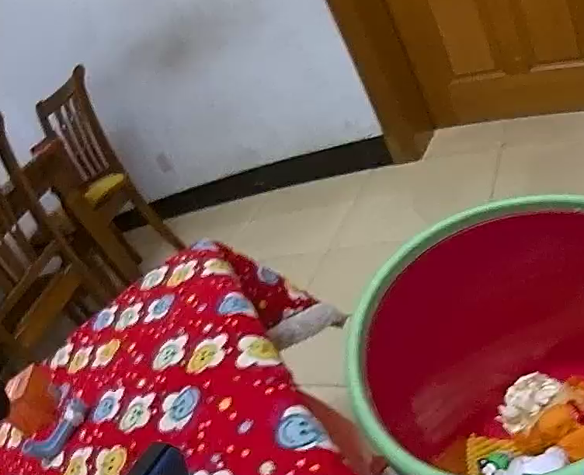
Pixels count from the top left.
What's the z-distance of the bin located at (530, 351) from the camera? I need it in meters. Number only.
0.43
how much further is the wrapper located at (68, 423) than the point at (256, 434) from the cam
I need it in meters. Number only.
0.11
Is the point at (43, 69) less than 3 m away from where the picture was taken? Return a boolean.
True
How much distance separates the camera from the point at (429, 37)? I need it in meters. Number only.
1.60
Estimate the distance between the camera and the point at (115, 263). I need it in meters. Number only.
1.62
